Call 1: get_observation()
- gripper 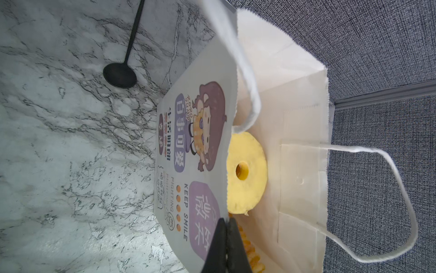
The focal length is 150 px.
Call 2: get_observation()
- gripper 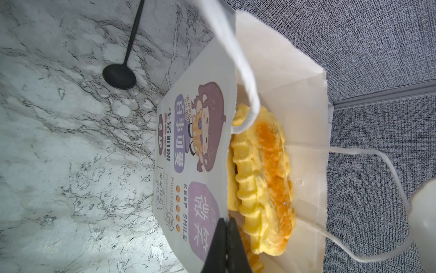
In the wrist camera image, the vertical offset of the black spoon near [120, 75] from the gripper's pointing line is 6.1 cm up.
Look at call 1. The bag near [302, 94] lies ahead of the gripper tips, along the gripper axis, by 8.8 cm.
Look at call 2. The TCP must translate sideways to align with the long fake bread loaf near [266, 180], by 4.0 cm right.
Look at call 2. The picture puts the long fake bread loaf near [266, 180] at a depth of 13.6 cm.
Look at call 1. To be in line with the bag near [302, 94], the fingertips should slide 7.9 cm right.
